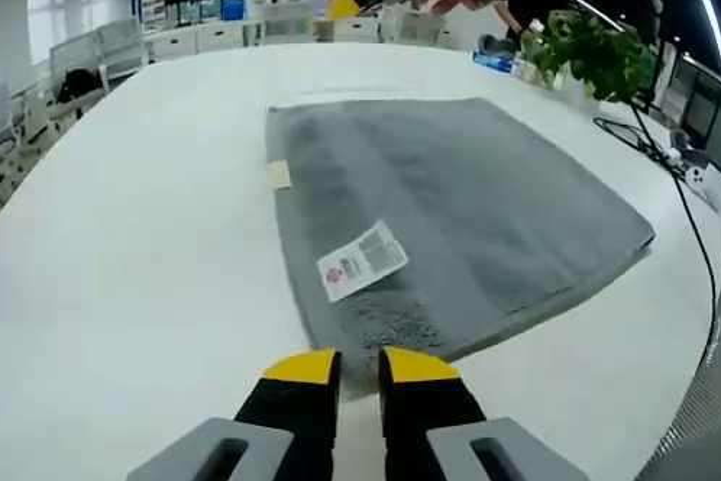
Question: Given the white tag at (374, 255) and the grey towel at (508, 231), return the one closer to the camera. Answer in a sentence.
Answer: From the camera's viewpoint, the closer of the white tag at (374, 255) and the grey towel at (508, 231) is the white tag.

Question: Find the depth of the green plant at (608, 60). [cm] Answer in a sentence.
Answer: Seen from the camera, the green plant at (608, 60) lies at a depth of 55.4 centimetres.

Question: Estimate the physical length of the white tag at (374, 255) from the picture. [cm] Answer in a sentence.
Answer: Along its longest axis, the white tag at (374, 255) measures 5.0 centimetres.

